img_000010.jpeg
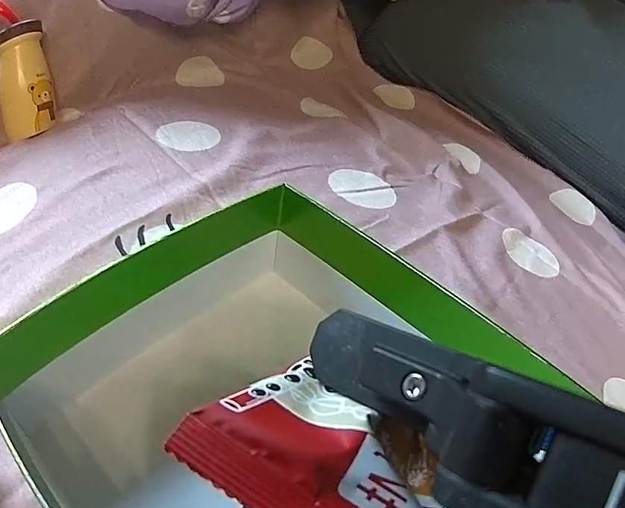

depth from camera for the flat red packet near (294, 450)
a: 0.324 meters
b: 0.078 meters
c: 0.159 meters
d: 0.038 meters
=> b
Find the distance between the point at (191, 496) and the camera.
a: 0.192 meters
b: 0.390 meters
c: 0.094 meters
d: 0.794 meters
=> a
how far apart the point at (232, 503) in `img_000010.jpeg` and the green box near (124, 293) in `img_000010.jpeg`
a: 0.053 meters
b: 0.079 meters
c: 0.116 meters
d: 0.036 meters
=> c
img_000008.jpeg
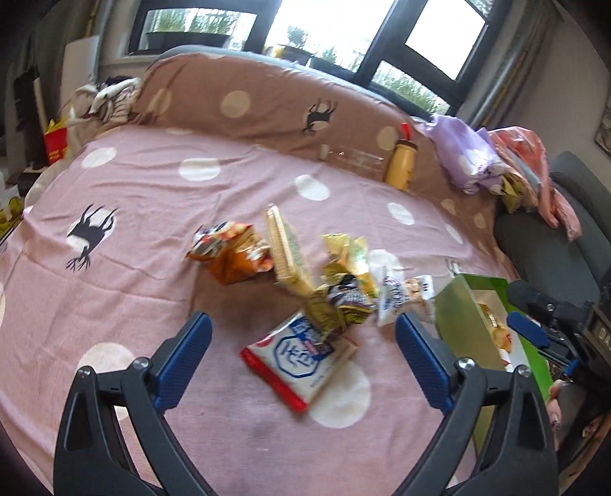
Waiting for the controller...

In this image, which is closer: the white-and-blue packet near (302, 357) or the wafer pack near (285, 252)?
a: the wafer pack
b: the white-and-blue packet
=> b
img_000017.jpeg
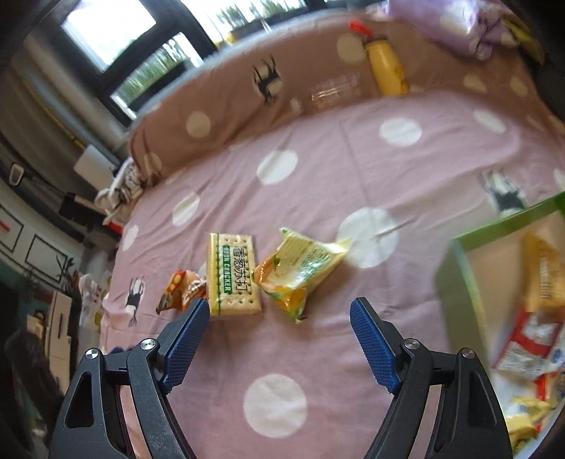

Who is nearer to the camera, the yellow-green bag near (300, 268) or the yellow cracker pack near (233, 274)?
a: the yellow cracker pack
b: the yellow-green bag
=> b
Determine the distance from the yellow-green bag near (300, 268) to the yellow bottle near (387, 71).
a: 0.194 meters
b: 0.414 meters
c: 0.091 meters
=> b
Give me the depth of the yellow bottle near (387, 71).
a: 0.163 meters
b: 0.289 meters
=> b
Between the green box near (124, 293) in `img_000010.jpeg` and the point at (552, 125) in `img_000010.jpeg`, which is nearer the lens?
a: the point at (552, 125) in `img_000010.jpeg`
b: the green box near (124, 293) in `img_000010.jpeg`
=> b
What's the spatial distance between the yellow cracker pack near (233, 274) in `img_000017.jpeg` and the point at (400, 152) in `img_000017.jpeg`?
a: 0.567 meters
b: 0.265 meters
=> b
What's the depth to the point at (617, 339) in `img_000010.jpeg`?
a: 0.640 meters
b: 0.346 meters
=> b
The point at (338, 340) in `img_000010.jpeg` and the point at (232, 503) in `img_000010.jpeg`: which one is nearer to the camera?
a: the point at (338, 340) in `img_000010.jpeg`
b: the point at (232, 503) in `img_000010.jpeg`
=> a
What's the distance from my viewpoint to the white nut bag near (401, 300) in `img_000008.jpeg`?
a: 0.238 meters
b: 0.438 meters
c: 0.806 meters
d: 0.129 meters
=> a
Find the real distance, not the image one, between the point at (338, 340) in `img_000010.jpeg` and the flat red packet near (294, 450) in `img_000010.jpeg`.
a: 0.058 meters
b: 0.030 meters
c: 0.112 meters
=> b
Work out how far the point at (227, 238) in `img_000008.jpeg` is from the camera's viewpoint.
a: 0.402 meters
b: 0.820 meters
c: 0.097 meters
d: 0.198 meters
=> d
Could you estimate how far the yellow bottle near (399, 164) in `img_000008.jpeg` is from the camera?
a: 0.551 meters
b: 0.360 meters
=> a
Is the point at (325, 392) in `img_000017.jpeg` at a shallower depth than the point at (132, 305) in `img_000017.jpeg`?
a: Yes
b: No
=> a
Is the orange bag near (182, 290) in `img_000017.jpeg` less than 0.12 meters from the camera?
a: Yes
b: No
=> b
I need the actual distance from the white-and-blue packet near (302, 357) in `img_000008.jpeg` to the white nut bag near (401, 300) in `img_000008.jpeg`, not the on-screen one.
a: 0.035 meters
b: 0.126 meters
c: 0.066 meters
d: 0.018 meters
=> b
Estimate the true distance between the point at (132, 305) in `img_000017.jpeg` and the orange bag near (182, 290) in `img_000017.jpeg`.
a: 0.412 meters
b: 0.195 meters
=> b
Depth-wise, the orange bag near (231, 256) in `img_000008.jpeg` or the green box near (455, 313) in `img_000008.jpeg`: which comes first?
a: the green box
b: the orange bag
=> b
